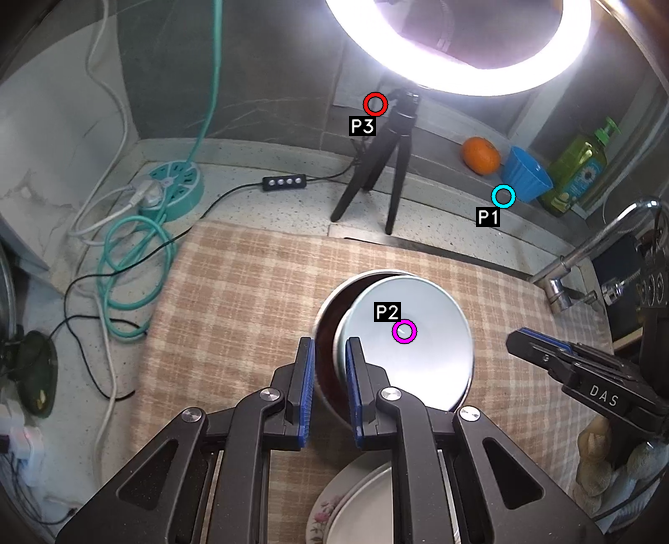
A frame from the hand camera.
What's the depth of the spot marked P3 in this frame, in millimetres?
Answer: roughly 393 millimeters
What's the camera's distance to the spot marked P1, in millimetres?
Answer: roughly 393 millimeters
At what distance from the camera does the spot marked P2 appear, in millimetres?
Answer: roughly 193 millimeters
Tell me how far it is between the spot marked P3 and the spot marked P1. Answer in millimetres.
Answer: roughly 297 millimeters
